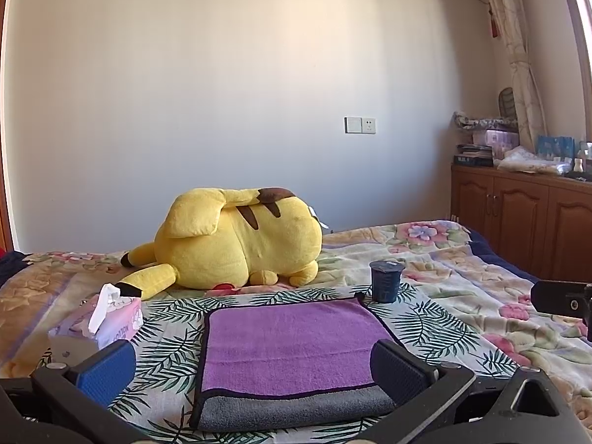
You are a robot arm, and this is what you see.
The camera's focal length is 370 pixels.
### A point further along the ray from the dark blue cup past the yellow plush toy lies on which side of the yellow plush toy, right or left?
A: left
B: right
A: left

### Where would you grab the dark blue cup, its right or left side, to pull it in toward the middle of the image?
A: right
B: left
B: left

